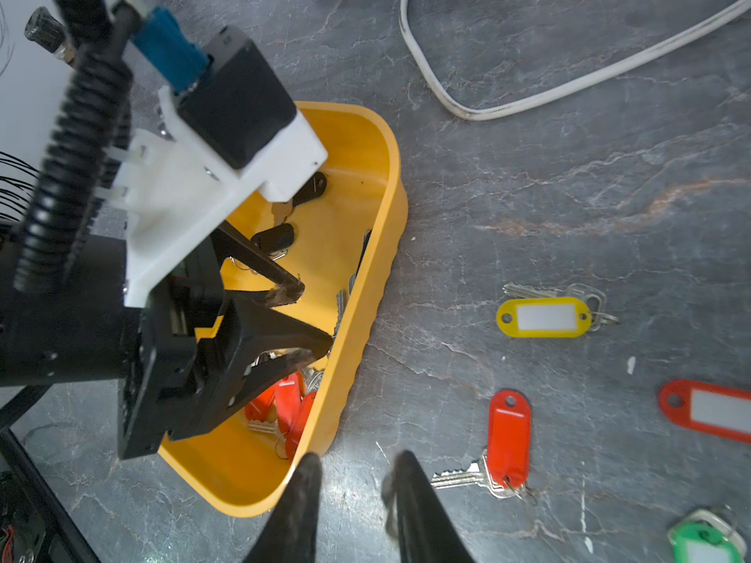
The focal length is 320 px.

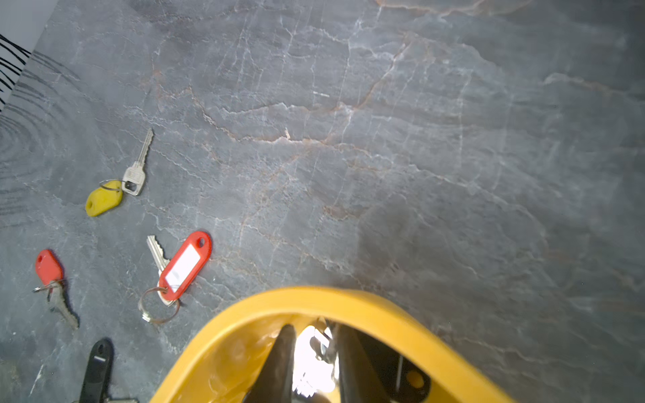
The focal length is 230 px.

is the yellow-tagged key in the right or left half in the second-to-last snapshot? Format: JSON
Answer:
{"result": "right"}
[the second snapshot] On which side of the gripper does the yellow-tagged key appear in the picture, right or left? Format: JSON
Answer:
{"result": "left"}
